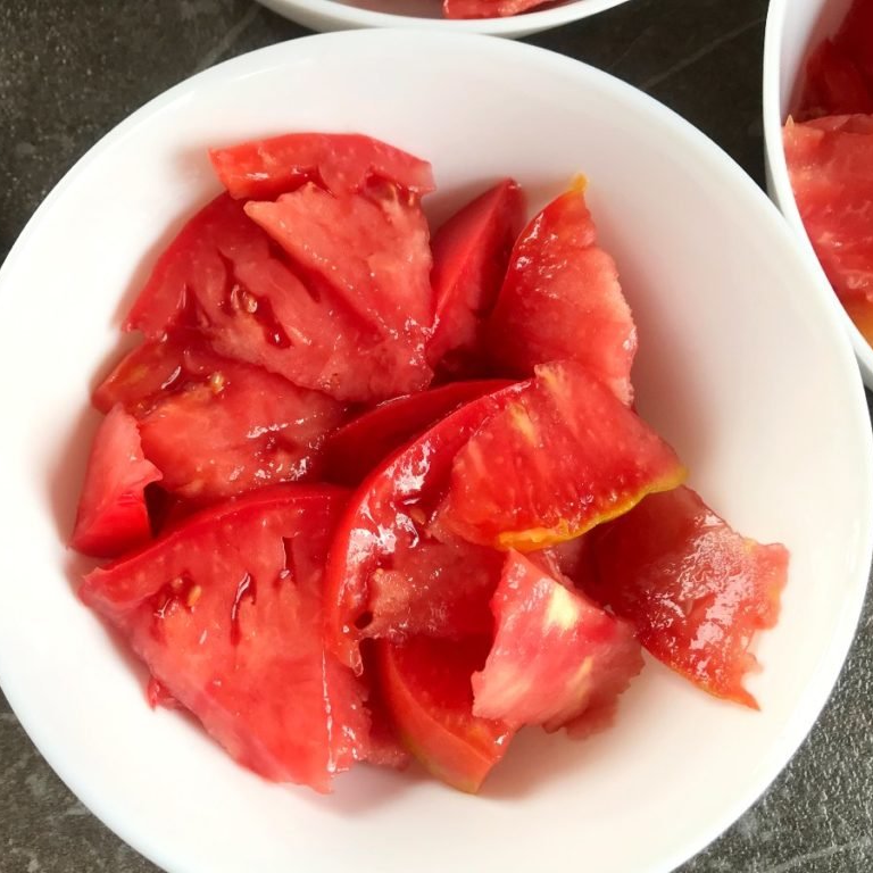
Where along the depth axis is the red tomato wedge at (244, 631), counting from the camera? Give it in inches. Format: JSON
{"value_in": 11}
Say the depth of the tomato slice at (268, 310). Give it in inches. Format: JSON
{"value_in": 11}
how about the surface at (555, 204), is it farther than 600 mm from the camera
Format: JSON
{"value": false}
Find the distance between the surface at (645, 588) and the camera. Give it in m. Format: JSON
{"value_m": 0.29}
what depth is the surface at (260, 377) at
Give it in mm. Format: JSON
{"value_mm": 287}
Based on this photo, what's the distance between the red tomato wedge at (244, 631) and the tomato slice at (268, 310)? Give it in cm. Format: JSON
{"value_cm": 6}
